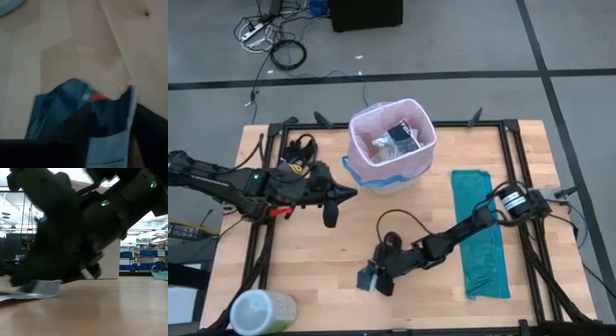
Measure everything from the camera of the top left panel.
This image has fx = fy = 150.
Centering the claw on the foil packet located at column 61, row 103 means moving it 38mm to the left and 2mm up.
